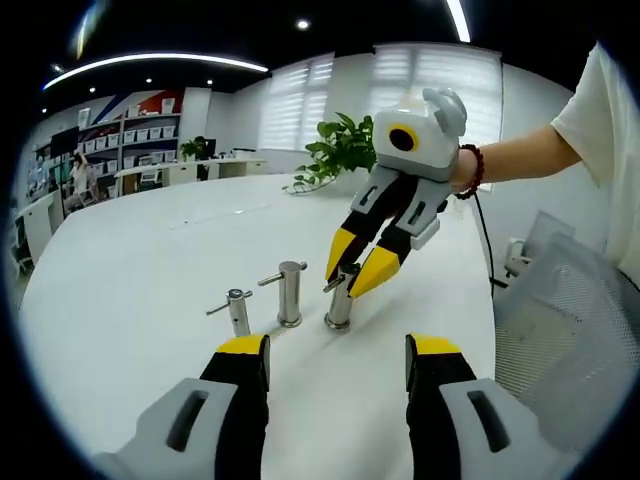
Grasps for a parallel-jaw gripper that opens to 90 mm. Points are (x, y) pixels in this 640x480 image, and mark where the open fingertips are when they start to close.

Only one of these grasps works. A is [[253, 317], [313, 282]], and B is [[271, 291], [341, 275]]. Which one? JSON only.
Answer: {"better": "A", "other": "blocked"}

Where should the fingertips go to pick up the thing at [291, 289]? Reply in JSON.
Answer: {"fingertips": [[260, 291], [314, 304]]}

